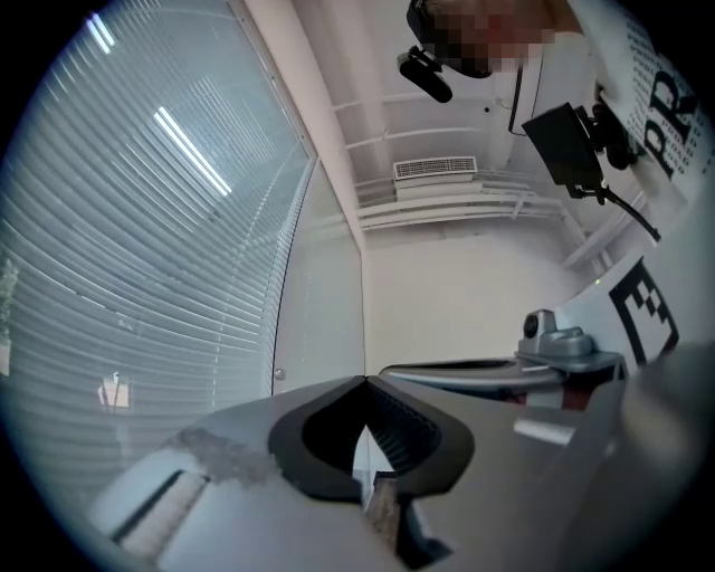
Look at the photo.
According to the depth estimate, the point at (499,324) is 1.49 m from the camera.
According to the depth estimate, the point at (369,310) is 1.89 m from the camera.
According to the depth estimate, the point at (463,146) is 1.60 m from the camera.
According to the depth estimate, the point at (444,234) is 2.17 m from the camera.
